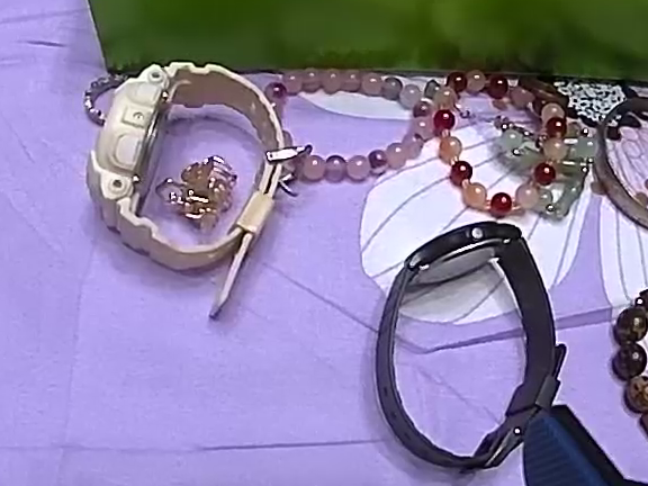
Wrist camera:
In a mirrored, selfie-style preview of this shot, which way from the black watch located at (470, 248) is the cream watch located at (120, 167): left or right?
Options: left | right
right
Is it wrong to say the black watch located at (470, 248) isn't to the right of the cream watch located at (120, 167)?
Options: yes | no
yes
